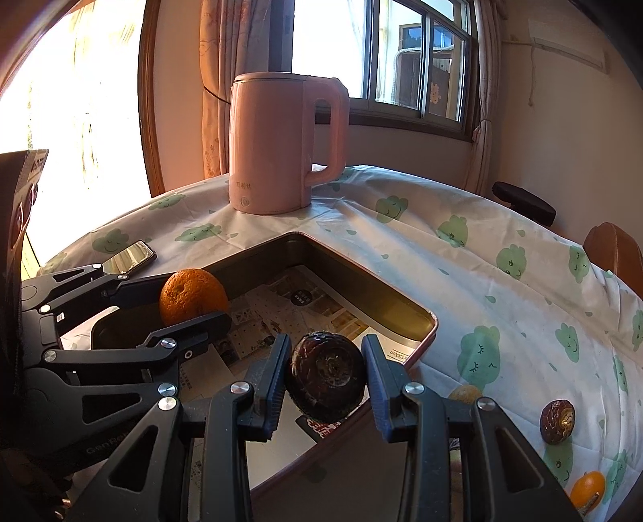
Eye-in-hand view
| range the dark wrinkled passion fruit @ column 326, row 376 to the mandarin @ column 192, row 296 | 88 mm |
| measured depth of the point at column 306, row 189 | 367 mm |
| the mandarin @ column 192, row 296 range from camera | 127 mm |
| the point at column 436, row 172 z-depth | 1634 mm |
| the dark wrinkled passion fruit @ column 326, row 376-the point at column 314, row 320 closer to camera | the dark wrinkled passion fruit @ column 326, row 376 |
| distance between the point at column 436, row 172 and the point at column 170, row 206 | 1843 mm |
